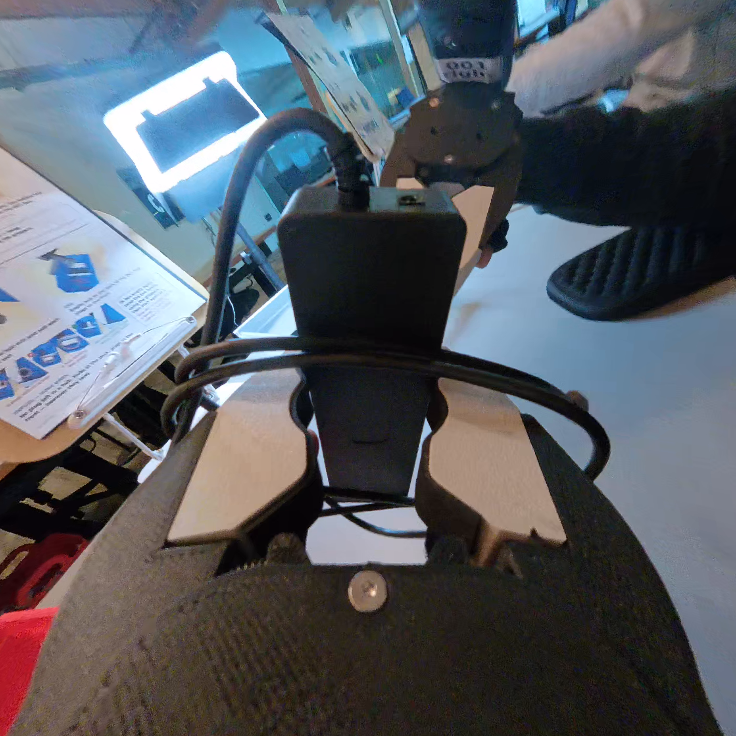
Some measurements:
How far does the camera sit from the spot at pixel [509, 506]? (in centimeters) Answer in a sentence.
The depth at the spot at pixel [509, 506] is 6.6 cm.
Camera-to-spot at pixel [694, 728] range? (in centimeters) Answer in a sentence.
The spot at pixel [694, 728] sits 4.0 cm from the camera.
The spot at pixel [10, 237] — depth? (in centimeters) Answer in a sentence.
The distance between the camera and the spot at pixel [10, 237] comes out to 42.8 cm.
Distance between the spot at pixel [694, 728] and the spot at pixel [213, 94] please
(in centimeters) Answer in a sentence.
Measured point to point, the spot at pixel [694, 728] and the spot at pixel [213, 94] are 69.0 cm apart.
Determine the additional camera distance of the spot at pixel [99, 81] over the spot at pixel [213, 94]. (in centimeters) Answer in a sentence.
The distance from the camera to the spot at pixel [99, 81] exceeds that to the spot at pixel [213, 94] by 353.9 cm.
